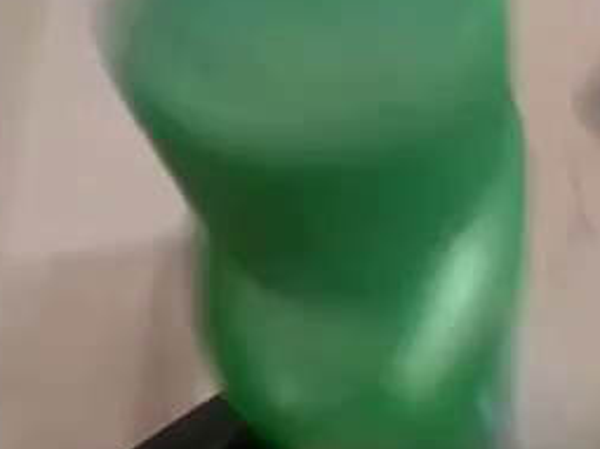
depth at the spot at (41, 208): 172 mm
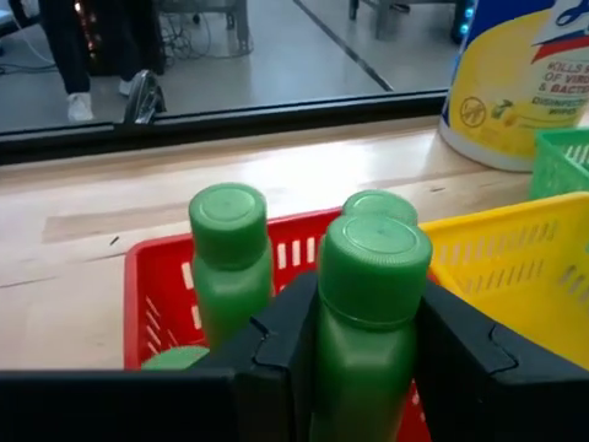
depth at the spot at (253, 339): 68 mm
